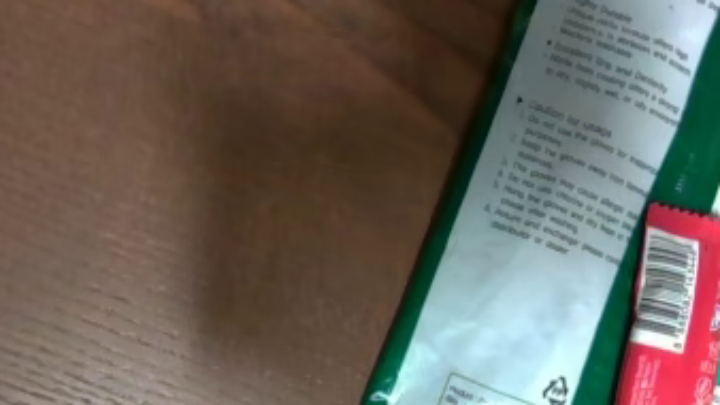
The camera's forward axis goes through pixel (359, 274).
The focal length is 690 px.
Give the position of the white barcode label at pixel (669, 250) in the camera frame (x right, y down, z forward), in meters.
[0.087, -0.007, 0.195]
